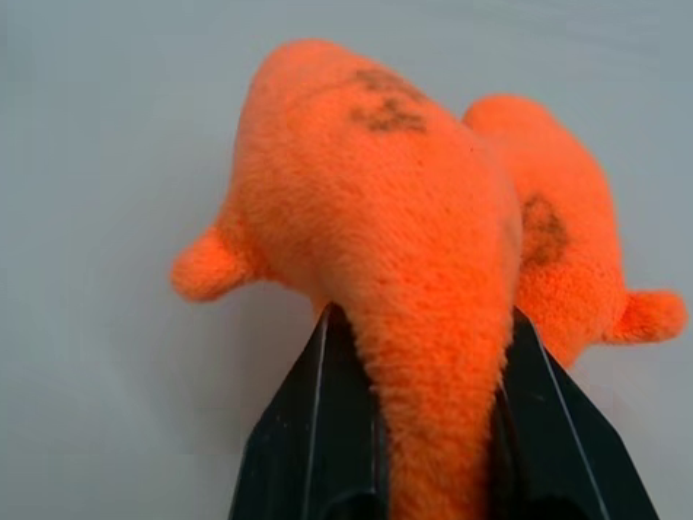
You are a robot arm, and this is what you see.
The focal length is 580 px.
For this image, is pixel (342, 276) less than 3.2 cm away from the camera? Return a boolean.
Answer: False
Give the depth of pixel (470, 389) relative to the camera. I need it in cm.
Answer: About 6.3 cm
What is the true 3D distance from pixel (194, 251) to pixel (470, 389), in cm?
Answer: About 7.2 cm
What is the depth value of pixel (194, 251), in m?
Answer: About 0.117 m
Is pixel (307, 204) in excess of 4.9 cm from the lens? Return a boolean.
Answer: True
